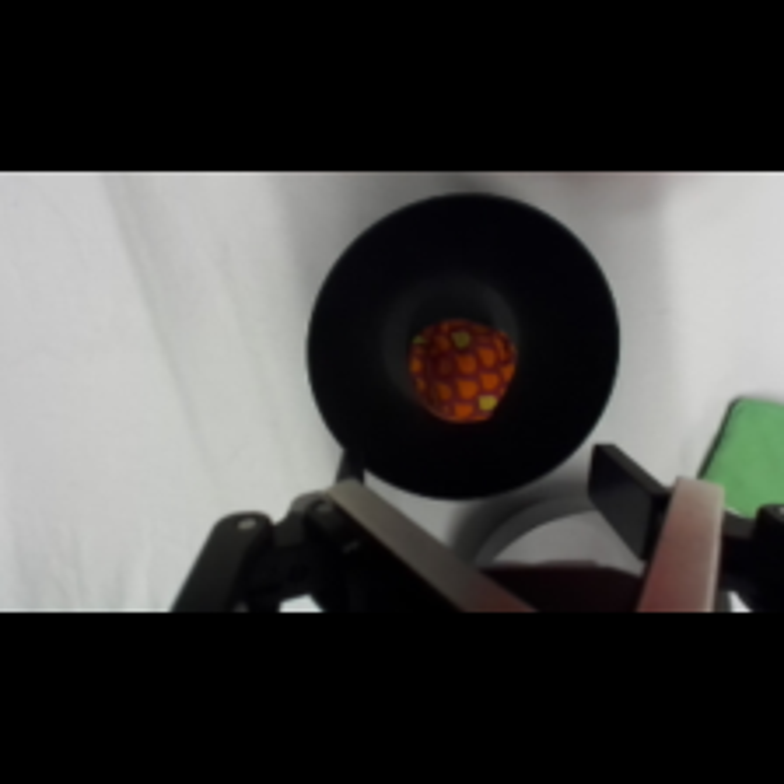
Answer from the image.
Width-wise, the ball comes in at 6.9 cm.
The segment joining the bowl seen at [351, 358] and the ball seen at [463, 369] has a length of 7.5 cm.
